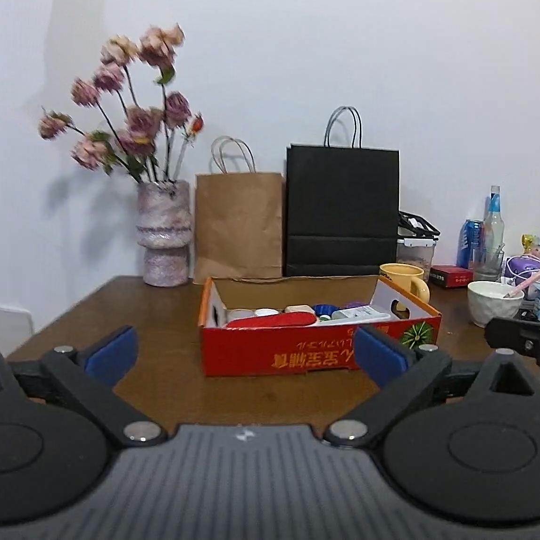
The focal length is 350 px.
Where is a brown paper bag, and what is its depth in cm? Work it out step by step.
Location: (239, 209)
Edges: (195, 209), (282, 210)
Apparent size = sqrt((282 - 195)^2 + (210 - 209)^2) = 87 px
Physical size: about 20.4 cm
Depth = focal length * physical size / apparent size = 350 * 20.4 / 87 = 82.1 cm
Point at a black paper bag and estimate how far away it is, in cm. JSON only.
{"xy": [341, 194], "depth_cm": 73.6}
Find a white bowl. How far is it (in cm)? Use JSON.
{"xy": [488, 304], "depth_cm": 50.0}
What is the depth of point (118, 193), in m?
0.870
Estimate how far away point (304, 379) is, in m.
0.413
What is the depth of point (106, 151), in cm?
67.0
